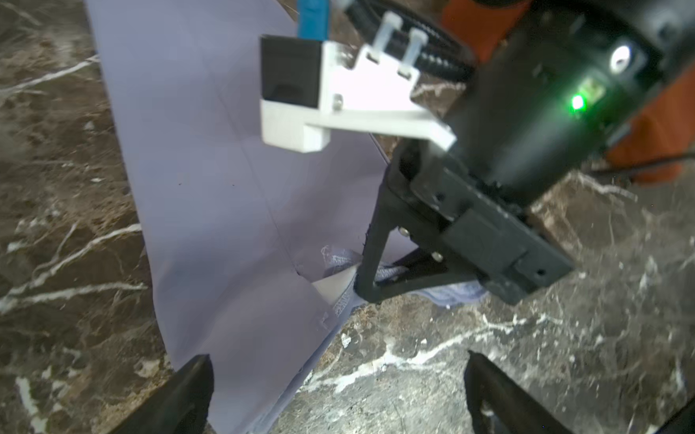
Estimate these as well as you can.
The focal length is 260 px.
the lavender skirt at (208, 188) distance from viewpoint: 23.4 cm
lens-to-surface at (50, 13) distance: 24.6 cm
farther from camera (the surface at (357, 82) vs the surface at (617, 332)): The surface at (617, 332)
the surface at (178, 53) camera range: 26.3 cm
